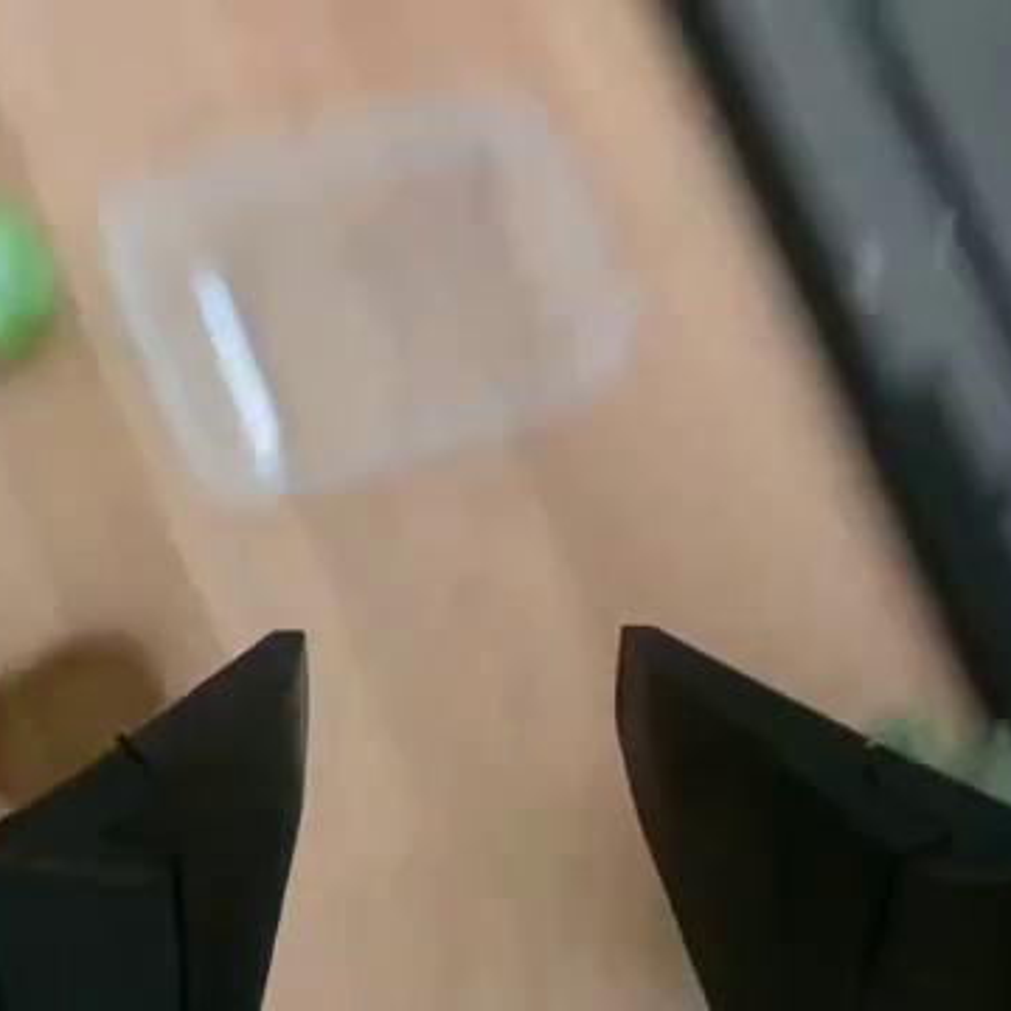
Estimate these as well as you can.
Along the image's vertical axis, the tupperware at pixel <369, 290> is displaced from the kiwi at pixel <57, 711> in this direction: up.
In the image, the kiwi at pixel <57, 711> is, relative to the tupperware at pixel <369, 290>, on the left.
